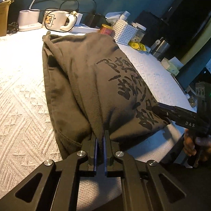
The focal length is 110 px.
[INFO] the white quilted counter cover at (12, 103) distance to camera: 0.108m.
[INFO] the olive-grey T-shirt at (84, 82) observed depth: 0.151m.
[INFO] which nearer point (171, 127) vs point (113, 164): Point (113, 164).
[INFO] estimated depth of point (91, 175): 0.065m.
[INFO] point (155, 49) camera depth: 0.587m.
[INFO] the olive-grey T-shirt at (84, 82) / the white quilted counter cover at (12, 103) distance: 0.116m.
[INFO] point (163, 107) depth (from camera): 0.208m.
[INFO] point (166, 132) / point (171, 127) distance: 0.044m.
